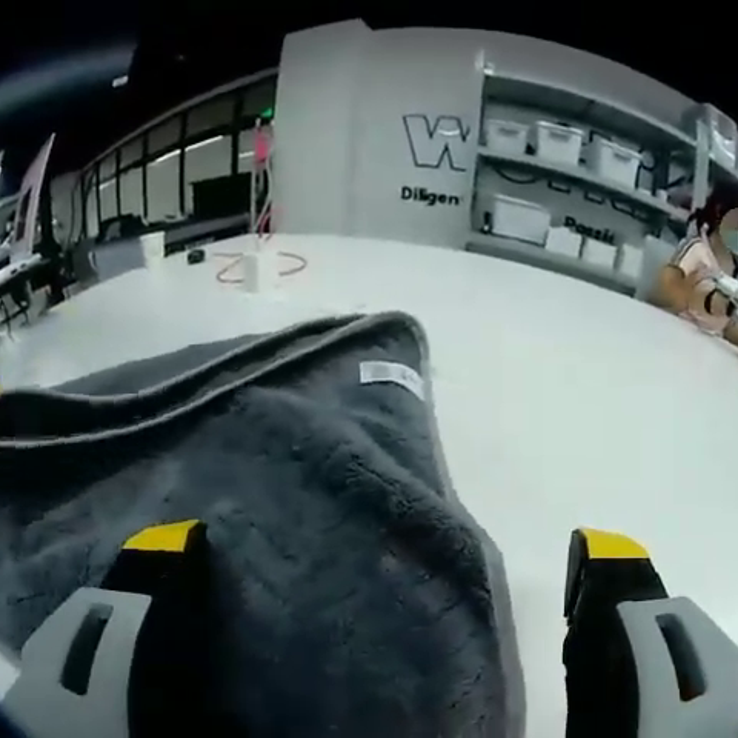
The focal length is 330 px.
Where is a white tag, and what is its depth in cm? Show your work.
Pixel: (402, 375)
Edge pixels: (361, 368), (423, 385)
Apparent span = sqrt((423 - 361)^2 + (385 - 368)^2) = 64 px
Physical span ≈ 4.7 cm
Depth = focal length * physical span / apparent span = 330 * 4.7 / 64 = 24.2 cm
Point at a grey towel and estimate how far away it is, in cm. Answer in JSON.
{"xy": [365, 603], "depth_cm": 11.0}
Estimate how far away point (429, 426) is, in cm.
20.2
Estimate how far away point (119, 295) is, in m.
0.460
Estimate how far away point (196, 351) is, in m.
0.241
